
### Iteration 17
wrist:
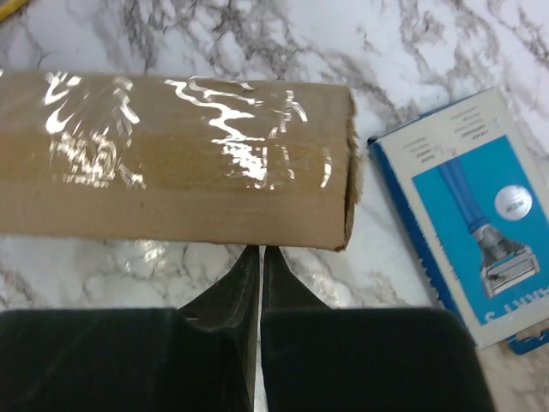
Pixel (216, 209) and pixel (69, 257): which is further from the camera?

Pixel (69, 257)


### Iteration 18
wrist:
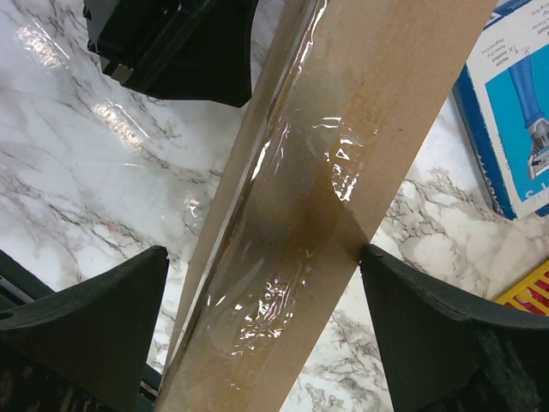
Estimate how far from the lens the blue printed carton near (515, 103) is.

Roughly 0.302 meters

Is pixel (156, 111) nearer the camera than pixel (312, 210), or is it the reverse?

Pixel (312, 210)


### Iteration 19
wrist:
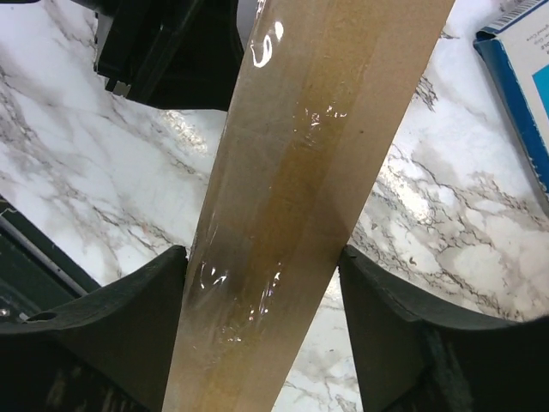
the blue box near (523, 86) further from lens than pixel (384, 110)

Yep

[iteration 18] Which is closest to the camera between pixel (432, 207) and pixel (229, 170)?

Pixel (229, 170)

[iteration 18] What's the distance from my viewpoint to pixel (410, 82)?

Roughly 0.127 meters


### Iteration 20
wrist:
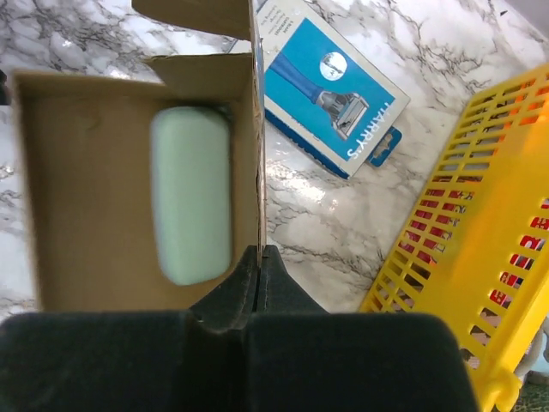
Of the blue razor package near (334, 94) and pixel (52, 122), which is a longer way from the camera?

The blue razor package near (334, 94)

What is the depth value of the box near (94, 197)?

Roughly 0.341 meters

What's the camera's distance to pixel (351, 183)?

Roughly 0.421 meters

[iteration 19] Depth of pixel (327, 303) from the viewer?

Roughly 0.365 meters

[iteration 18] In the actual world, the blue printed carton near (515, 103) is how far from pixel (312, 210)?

Roughly 0.276 meters

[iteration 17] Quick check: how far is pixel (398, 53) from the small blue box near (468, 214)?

Roughly 0.163 meters

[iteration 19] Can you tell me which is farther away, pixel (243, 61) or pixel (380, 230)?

Pixel (380, 230)

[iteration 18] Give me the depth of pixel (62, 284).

Roughly 0.332 meters

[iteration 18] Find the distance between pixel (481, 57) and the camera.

Roughly 0.281 meters

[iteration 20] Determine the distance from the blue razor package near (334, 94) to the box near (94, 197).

Roughly 0.276 meters

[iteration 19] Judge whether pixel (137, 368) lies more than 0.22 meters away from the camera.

Nope

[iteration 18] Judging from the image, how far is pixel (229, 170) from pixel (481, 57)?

Roughly 0.232 meters

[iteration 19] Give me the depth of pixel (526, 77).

Roughly 0.253 meters

